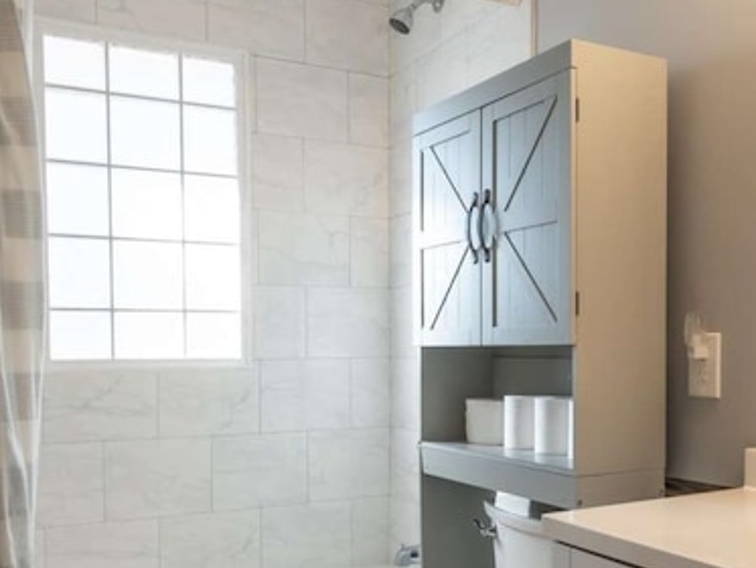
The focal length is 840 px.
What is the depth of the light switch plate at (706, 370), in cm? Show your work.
Edges: (704, 330), (704, 400)
Actual size ≈ 14.0 cm
Size in the image = 400 - 330 = 70 px
Distance = focal length · actual size / size in the image = 840 · 14.0 / 70 = 168.0 cm
